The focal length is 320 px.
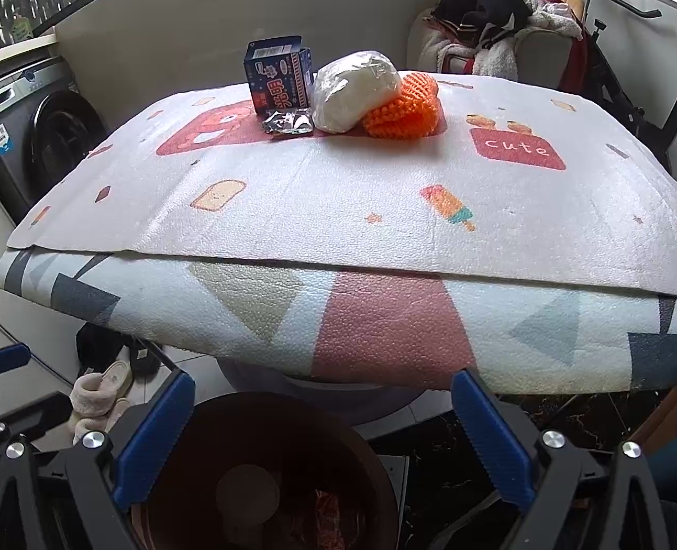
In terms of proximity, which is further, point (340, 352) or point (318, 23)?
point (318, 23)

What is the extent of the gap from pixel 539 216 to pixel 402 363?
0.149 m

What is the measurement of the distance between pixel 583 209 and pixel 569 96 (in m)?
0.435

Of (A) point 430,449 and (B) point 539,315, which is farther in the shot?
(A) point 430,449

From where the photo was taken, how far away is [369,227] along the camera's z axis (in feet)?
0.675

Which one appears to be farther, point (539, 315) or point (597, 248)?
point (597, 248)

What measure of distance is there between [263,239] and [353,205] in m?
0.067

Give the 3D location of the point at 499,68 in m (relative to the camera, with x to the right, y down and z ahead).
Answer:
(0.472, -0.598, 0.709)

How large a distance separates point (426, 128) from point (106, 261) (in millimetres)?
310

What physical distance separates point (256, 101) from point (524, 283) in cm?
39.6

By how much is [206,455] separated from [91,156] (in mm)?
562

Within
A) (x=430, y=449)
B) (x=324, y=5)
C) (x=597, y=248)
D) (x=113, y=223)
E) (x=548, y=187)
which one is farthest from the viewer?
(x=324, y=5)

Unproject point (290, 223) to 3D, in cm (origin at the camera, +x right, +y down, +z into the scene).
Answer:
(-3.3, -3.6, 21.9)

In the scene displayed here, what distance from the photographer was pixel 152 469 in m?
0.068

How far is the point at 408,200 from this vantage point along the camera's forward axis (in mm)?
220

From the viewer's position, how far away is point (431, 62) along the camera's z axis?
96.2 centimetres

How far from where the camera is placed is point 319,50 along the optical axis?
3.436ft

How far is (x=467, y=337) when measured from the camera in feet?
0.493

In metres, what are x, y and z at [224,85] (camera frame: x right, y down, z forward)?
(-0.434, -0.745, 1.047)

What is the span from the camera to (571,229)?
18.4cm

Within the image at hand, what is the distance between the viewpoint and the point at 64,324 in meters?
0.673

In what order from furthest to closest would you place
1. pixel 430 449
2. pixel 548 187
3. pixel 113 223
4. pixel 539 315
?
1. pixel 430 449
2. pixel 113 223
3. pixel 548 187
4. pixel 539 315

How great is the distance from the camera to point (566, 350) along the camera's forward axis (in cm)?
13.5
